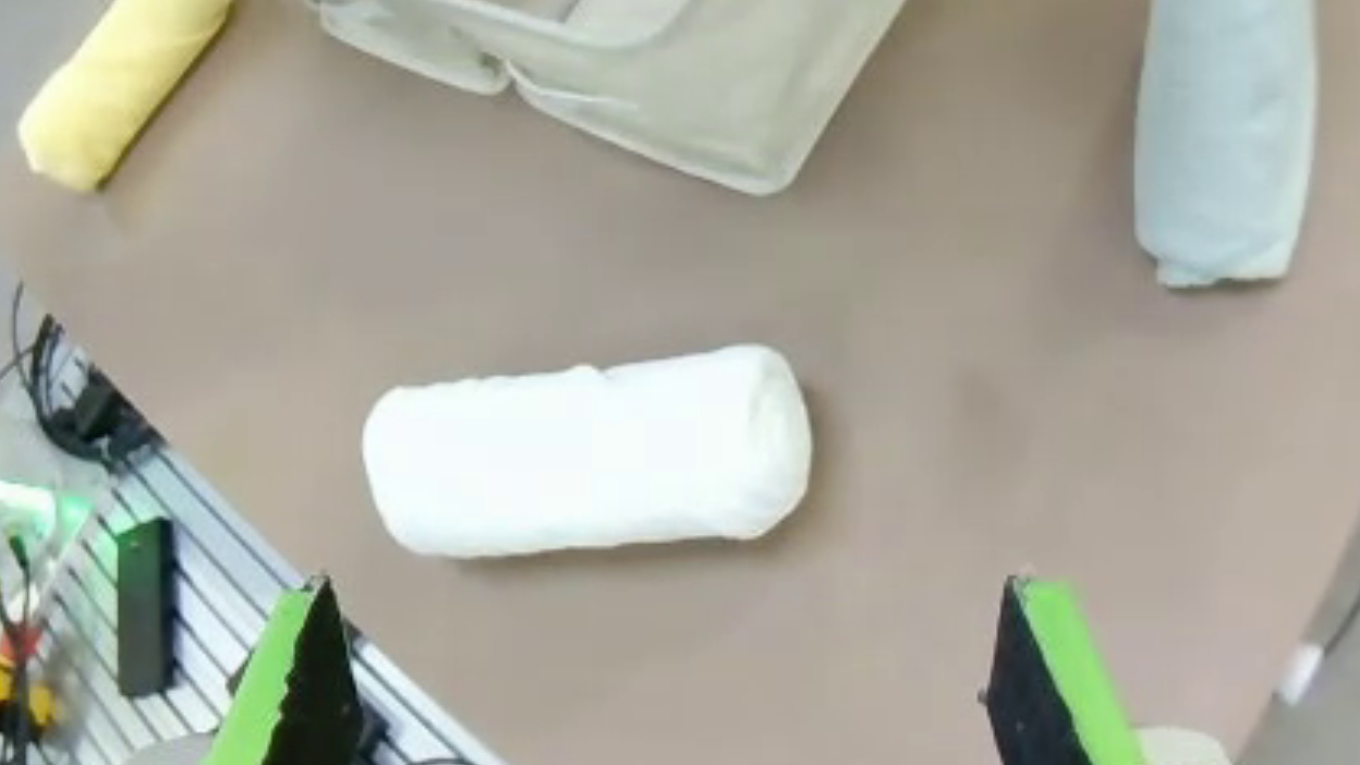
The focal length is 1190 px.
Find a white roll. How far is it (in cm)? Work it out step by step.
Pixel: (668, 449)
Edges: (581, 368), (594, 544)
Span in pixels = sqrt((594 - 581)**2 + (544 - 368)**2) = 176 px
Real span ~ 8.1 cm
Distance = focal length * real span / span in pixels = 1190 * 8.1 / 176 = 54.8 cm
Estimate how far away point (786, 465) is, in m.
0.509
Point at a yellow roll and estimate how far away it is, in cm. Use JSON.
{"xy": [168, 14], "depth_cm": 90.1}
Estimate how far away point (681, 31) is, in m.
0.523
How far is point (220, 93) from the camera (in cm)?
91.5
